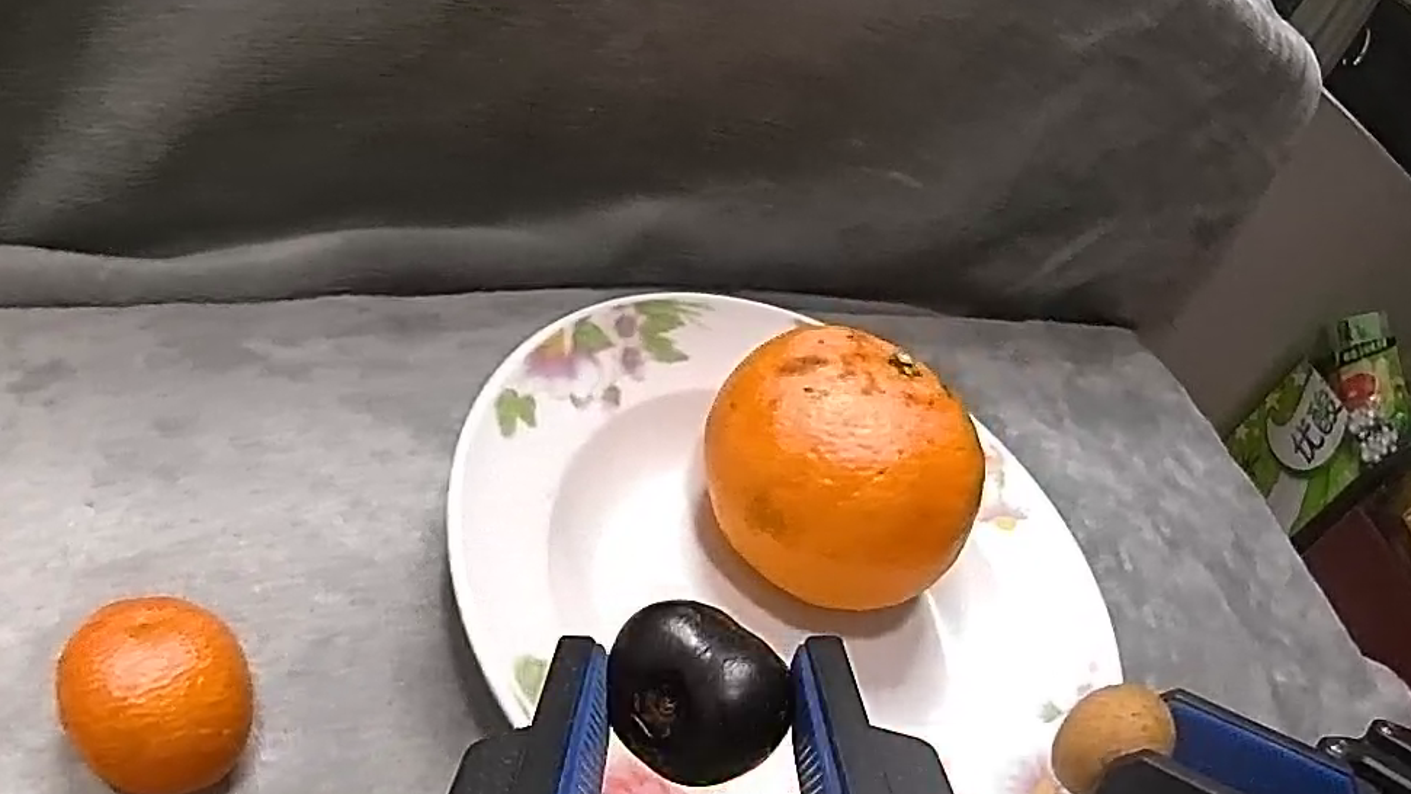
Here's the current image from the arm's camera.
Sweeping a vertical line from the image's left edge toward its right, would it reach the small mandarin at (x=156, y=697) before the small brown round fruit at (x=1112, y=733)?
yes
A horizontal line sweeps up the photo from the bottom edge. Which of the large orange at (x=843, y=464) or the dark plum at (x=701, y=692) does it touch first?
the dark plum
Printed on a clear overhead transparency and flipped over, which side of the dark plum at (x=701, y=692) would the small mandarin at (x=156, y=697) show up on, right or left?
right
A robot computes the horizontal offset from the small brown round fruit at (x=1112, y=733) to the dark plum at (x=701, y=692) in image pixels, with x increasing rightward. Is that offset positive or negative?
negative
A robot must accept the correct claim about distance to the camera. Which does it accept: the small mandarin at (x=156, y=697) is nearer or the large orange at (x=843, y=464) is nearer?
the small mandarin is nearer
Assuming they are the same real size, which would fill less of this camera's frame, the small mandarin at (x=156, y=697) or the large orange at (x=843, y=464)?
the large orange
